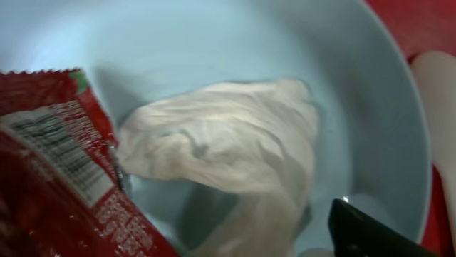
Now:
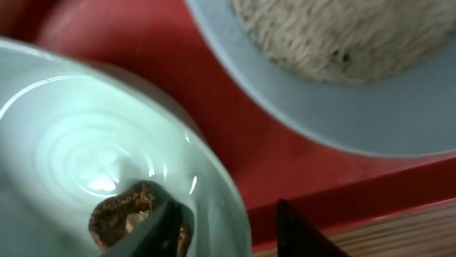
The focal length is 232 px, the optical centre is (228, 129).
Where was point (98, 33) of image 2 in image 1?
out of view
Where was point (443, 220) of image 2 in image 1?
out of view
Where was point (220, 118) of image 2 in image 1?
out of view
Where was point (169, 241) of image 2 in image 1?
on the gripper
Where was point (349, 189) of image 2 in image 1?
out of view
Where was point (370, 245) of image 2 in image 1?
out of view
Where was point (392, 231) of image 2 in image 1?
out of view
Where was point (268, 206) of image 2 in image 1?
out of view
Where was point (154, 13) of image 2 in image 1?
out of view
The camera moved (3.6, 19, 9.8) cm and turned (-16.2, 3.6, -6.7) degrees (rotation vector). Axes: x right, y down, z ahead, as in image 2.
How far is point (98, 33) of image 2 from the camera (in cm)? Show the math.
Match in image 1: out of view, so can't triangulate
Depth by eye ≈ 8.3 cm
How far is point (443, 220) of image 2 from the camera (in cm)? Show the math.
Match in image 1: out of view, so can't triangulate
Depth by eye ≈ 14.8 cm
